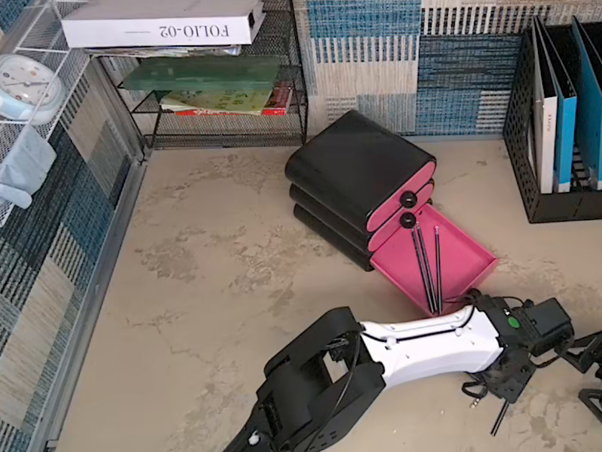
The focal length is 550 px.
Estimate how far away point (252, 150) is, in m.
1.22
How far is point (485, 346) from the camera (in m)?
0.61
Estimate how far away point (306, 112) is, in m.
1.18
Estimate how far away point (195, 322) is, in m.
0.95
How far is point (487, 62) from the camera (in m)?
1.13
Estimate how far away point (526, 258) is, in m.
1.03
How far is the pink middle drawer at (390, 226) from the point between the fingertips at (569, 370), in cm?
36.1
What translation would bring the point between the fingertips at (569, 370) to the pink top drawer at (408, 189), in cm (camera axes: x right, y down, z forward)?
-22.8, -26.4, 13.3
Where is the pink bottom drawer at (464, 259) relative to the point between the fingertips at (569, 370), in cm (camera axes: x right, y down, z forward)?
-11.7, -13.4, 22.4
